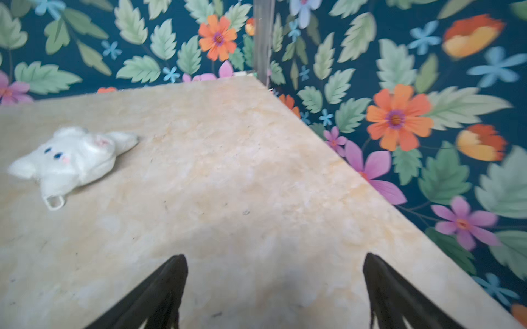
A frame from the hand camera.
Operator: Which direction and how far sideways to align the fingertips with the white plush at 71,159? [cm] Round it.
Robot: Should be 20 cm to the left.
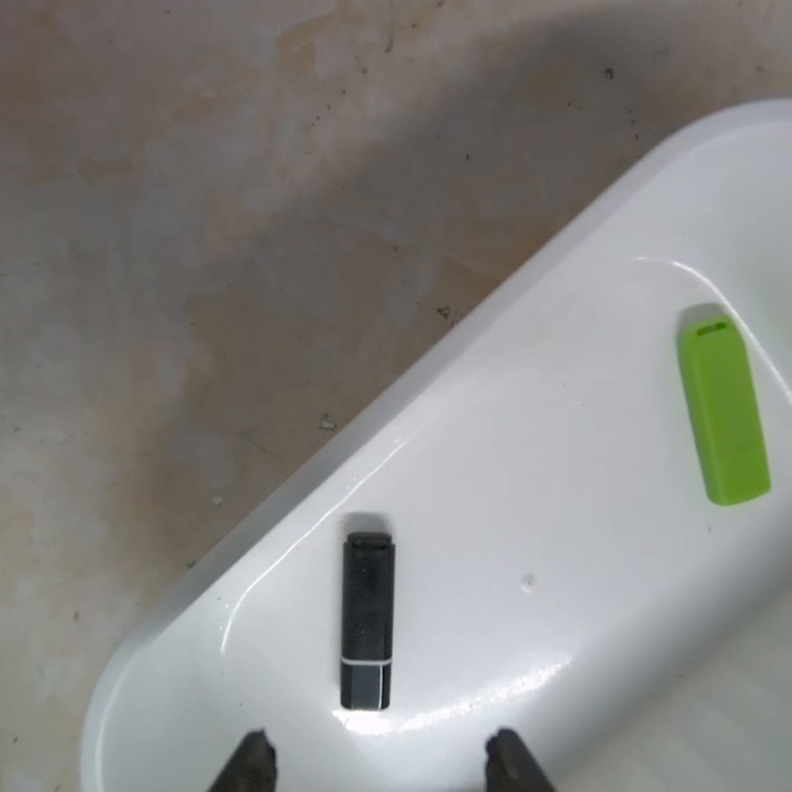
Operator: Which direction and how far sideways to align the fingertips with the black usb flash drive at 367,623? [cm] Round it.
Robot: Should be 1 cm to the left.
